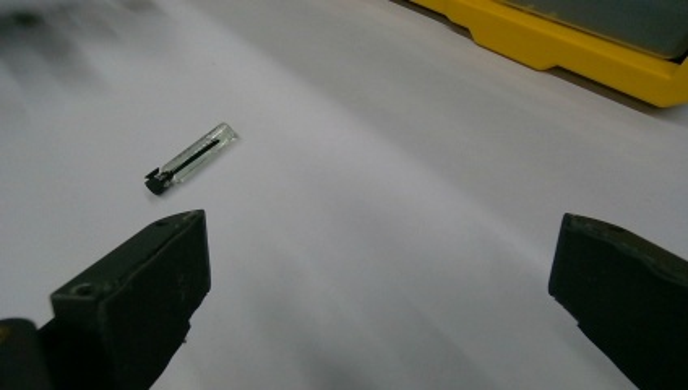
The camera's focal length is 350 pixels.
nearer to lens (pixel column 193, row 125 / pixel column 440, row 340)	pixel column 440, row 340
nearer to lens (pixel column 83, row 202 / pixel column 500, row 251)	pixel column 500, row 251
nearer to lens (pixel column 620, row 80 / pixel column 632, row 286)	pixel column 632, row 286
pixel column 425, row 205 z distance from camera (mm)	167
straight-line distance pixel column 632, row 286 to pixel column 440, row 340 (mm)	73
